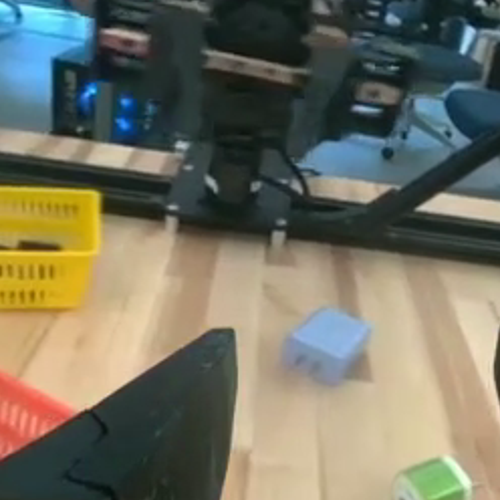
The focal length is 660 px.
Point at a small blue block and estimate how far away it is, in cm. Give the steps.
Position in the image: (325, 343)
Edges: (294, 329), (358, 359)
Span in pixels = sqrt((358 - 294)**2 + (359 - 329)**2) = 71 px
True span ~ 5.2 cm
Distance from the camera = focal length * true span / span in pixels = 660 * 5.2 / 71 = 48.3 cm
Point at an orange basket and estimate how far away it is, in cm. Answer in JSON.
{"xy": [13, 414], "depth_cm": 34.6}
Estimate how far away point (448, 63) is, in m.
3.230
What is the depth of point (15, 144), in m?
0.756
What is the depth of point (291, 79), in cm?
37.2
